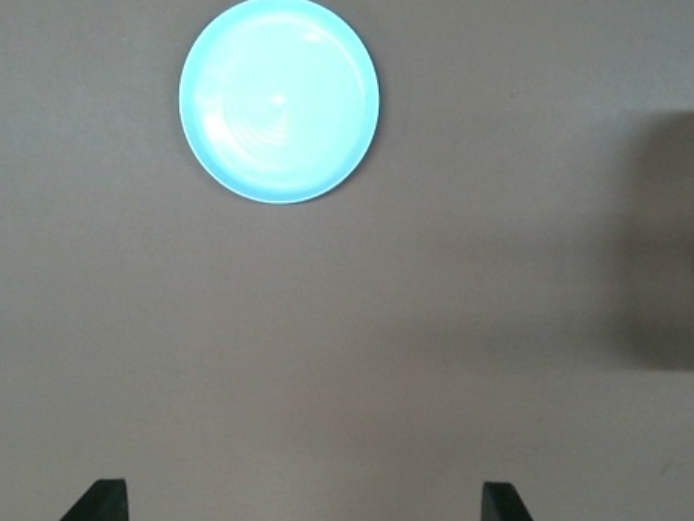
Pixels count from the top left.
From the viewpoint of this photo, the blue plate at 280,99 is 22.6 in away.
The distance between the lens and the spot at 405,322 is 23.9 in.
Along the camera's viewing axis, the spot at 580,357 is 24.1 in out.
The estimated distance from the spot at 405,322 to the blue plate at 280,99 is 9.8 in.
The spot at 637,10 lies at roughly 22.3 in from the camera.
The spot at 136,130 lies at roughly 22.9 in from the camera.
